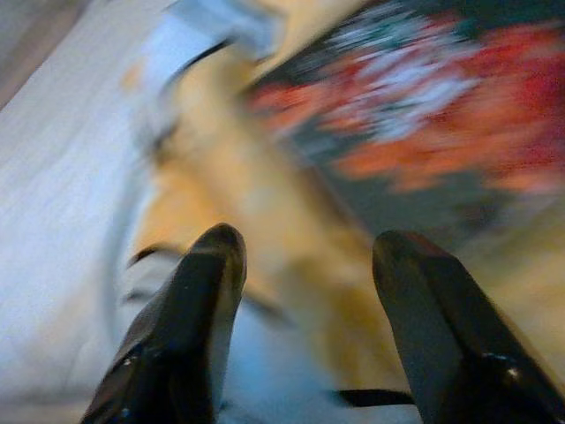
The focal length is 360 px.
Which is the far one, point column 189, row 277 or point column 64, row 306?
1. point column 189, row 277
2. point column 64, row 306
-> 2. point column 64, row 306
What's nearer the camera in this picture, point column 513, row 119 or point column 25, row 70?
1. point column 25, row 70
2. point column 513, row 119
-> 2. point column 513, row 119
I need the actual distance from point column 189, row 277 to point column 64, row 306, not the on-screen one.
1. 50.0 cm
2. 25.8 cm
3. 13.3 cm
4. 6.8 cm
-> 2. 25.8 cm
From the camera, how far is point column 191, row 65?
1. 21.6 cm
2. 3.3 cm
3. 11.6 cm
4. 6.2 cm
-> 1. 21.6 cm
